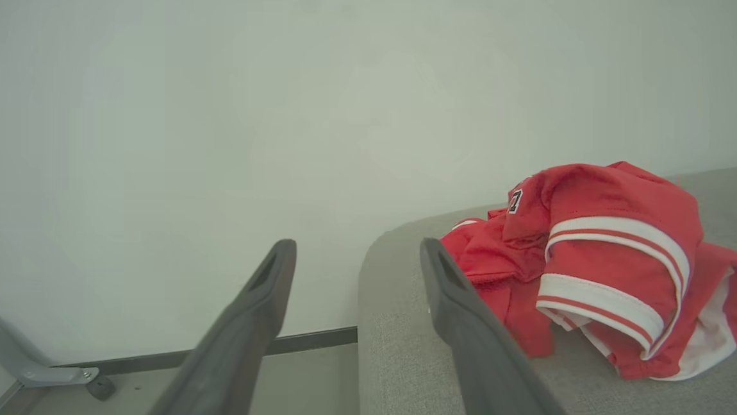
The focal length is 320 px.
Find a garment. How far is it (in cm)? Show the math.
Position in the image: (576, 259)
Opposite edges: (532, 176), (694, 374)
Apparent size = sqrt((694 - 532)^2 + (374 - 176)^2) = 256 px
Physical size ≈ 18.3 cm
Distance from the camera = focal length * physical size / apparent size = 320 * 18.3 / 256 = 22.9 cm
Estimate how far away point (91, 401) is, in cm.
73.2
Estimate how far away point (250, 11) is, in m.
0.42
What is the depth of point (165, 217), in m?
0.58
